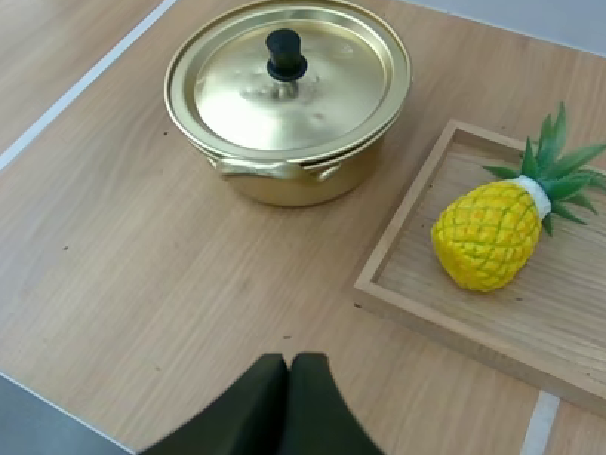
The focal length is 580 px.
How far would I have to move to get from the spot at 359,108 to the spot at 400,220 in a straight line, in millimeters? around 79 millimeters
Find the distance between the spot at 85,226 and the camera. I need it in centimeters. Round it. around 44 centimeters
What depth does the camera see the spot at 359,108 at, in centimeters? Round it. around 38 centimeters
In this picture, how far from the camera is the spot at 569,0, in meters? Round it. around 0.46 meters
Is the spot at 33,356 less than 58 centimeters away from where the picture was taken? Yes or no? yes
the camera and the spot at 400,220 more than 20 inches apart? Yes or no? no
